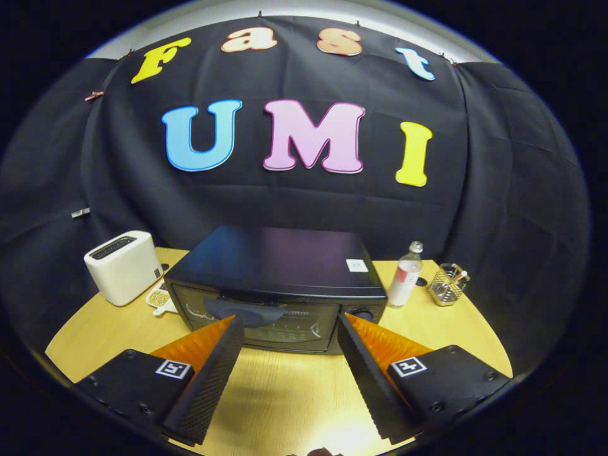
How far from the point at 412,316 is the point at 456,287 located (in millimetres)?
196

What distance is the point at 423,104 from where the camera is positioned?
2.236ft

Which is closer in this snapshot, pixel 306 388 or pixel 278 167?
pixel 306 388

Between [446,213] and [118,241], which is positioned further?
[446,213]

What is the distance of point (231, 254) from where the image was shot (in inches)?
13.14

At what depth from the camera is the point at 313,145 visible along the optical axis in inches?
28.79

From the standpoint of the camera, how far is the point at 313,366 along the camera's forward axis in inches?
11.17

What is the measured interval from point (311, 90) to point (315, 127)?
193mm

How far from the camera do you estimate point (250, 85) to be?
0.614 meters

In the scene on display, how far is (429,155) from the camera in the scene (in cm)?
77.1

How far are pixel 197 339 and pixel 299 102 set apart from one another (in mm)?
850

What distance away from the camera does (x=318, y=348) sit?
0.951ft

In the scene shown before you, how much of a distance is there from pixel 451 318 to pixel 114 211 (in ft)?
4.383

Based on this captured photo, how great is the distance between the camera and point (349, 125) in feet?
2.326

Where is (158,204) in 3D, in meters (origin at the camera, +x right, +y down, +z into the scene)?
(-0.613, -0.124, 0.716)

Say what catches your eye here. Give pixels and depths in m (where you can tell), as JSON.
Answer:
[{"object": "clear bottle", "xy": [405, 276]}, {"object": "light wood-grain worktop", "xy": [283, 392]}, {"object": "plain white toaster", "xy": [123, 266], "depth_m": 0.366}, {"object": "glossy black toaster oven", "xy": [283, 285], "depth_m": 0.258}, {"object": "silvery wire-mesh holder", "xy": [446, 285]}]

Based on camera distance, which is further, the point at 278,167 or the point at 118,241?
the point at 278,167

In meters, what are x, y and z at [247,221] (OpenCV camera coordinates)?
(-0.225, -0.031, 0.804)
